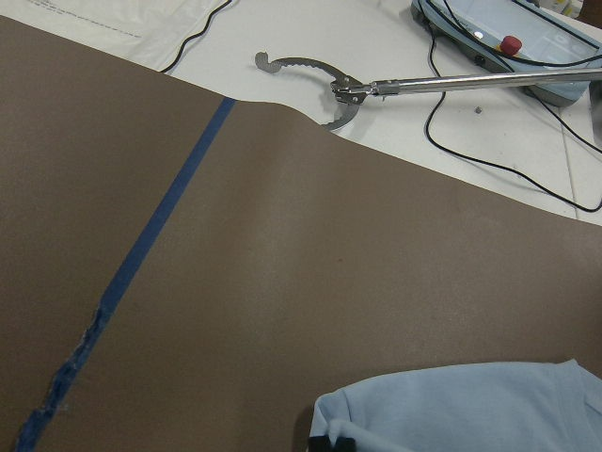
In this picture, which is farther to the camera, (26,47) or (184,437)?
(26,47)

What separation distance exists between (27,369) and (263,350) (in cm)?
11.9

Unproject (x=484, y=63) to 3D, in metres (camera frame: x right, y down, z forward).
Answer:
(0.279, -0.251, 0.665)

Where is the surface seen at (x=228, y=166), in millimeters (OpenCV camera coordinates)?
(-53, -45, 319)

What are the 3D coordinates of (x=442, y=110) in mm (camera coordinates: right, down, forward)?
(192, -161, 597)

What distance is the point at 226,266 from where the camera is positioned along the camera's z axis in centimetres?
27.3

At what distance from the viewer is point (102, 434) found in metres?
0.21

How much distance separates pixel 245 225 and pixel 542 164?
0.46 m

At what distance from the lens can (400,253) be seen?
12.14 inches

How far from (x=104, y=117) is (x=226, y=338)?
190 mm

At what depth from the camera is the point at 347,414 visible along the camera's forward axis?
233 mm

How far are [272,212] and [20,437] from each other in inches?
7.28

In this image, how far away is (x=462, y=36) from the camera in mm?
667

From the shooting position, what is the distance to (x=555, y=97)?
647 mm

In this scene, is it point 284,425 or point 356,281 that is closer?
point 284,425

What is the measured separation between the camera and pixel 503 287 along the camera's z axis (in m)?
0.31

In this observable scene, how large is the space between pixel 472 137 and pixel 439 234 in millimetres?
305

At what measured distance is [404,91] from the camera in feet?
1.83

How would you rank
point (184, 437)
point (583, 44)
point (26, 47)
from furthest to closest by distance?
point (583, 44)
point (26, 47)
point (184, 437)

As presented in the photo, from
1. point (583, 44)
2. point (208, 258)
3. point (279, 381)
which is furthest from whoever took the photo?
point (583, 44)

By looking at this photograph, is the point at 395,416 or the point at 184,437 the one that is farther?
the point at 395,416

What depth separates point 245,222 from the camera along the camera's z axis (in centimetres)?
29.4

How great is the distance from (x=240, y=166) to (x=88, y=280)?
0.423ft
